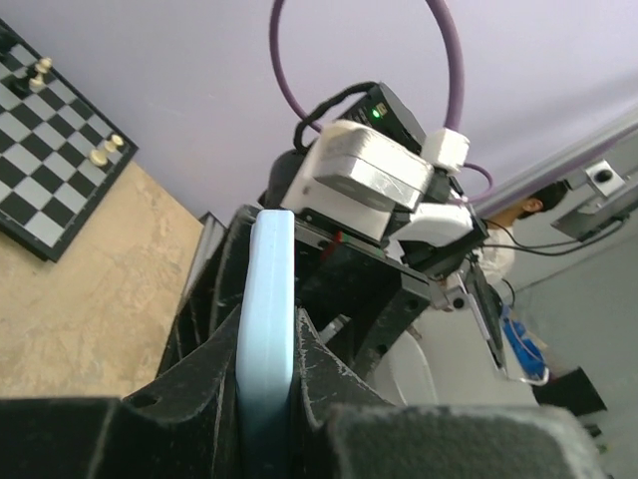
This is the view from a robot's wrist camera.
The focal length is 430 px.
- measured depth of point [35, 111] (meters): 0.569
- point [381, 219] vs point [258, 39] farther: point [258, 39]
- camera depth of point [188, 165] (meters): 0.780
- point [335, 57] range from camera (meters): 0.682
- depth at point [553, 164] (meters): 0.770
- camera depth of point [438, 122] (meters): 0.746
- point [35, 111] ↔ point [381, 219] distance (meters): 0.569
